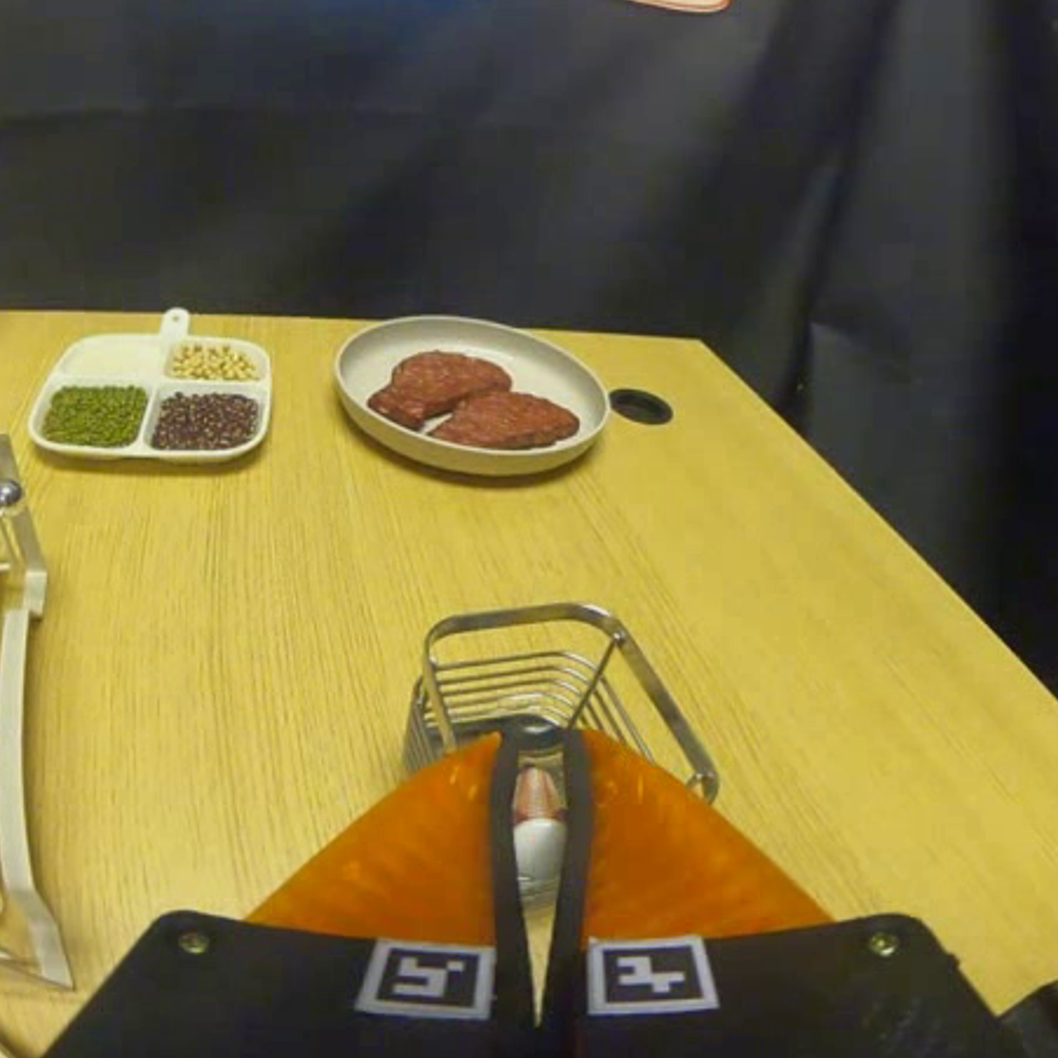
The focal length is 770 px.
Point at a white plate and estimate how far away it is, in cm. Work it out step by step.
Location: (540, 367)
Edge pixels: (339, 363), (601, 429)
Size in the image = √((601 - 339)² + (429 - 363)²) = 270 px
Physical size ≈ 21.4 cm
Distance from the camera = focal length × physical size / size in the image = 770 × 21.4 / 270 = 61.0 cm
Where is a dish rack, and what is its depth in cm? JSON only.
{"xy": [571, 683], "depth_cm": 35.6}
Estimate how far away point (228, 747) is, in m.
0.291
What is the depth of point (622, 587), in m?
0.449
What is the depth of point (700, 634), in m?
0.425
